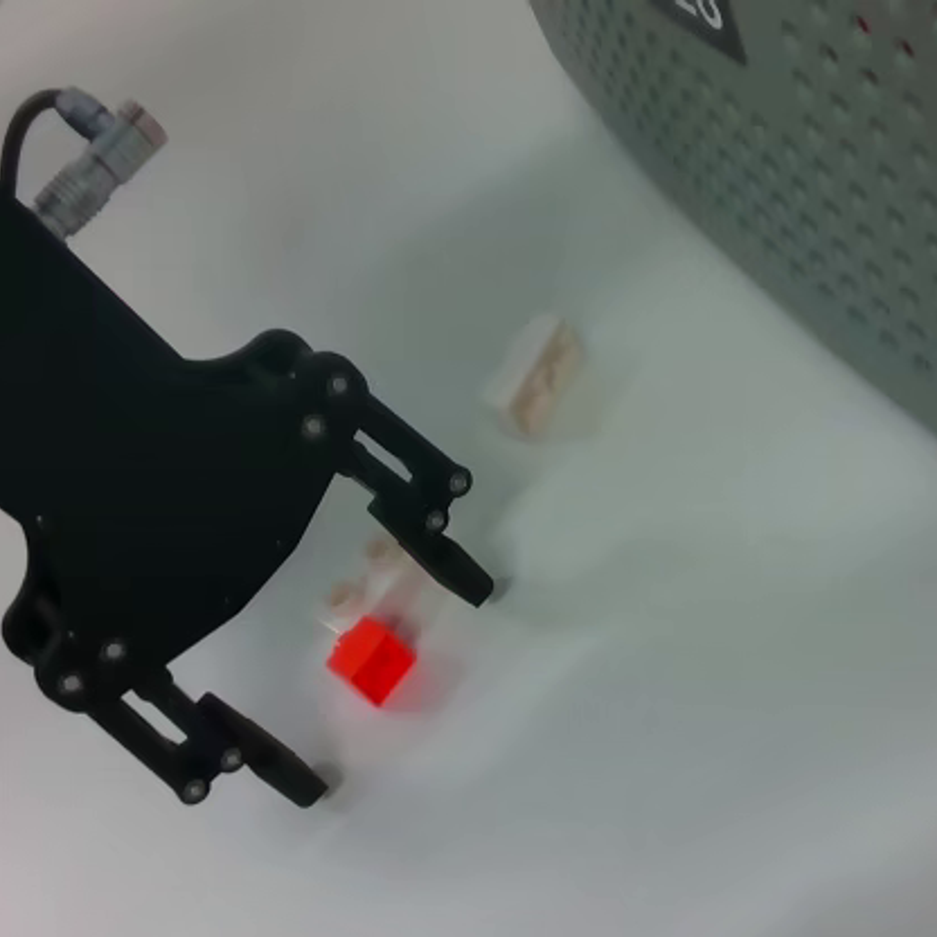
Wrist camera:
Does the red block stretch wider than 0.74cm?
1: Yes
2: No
1: Yes

